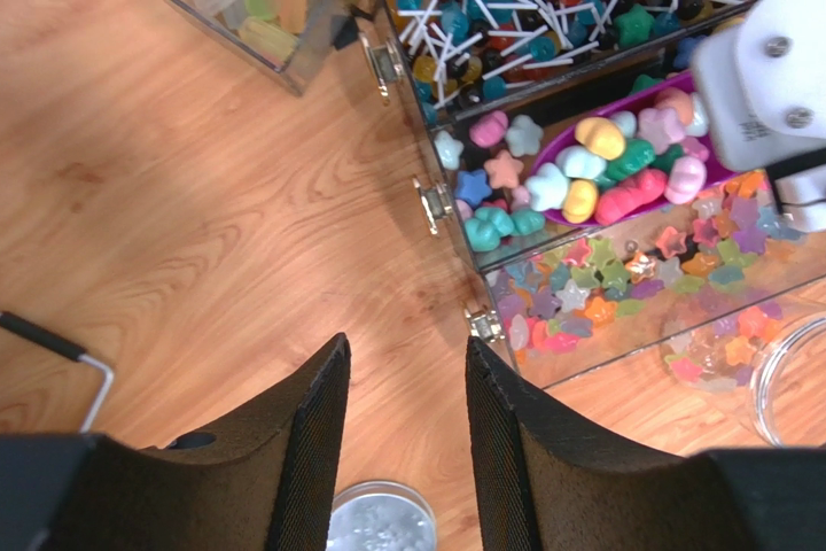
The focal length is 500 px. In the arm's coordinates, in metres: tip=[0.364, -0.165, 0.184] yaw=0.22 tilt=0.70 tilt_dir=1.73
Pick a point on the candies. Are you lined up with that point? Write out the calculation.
Candies: pixel (601, 282)
Spot straight below the gripper: (394, 260)
Error right in the image ~ 0.136 m
Error up in the image ~ -0.013 m
Image right, in the arm's axes = (cos(yaw), sin(yaw)) = (cos(0.22), sin(0.22)) = (0.976, 0.218)
Image up, in the arm's axes = (-sin(yaw), cos(yaw)) = (-0.218, 0.976)
Move = error right * image right + error up * image up = 0.136 * (0.976, 0.218) + (-0.013) * (-0.218, 0.976) = (0.136, 0.017) m
Goal = tip + move = (0.364, -0.165) + (0.136, 0.017) = (0.500, -0.148) m
Distance to move = sqrt(0.136**2 + 0.017**2) = 0.137 m
Lined up (within 0.02 m)? 0.137 >= 0.02, so no
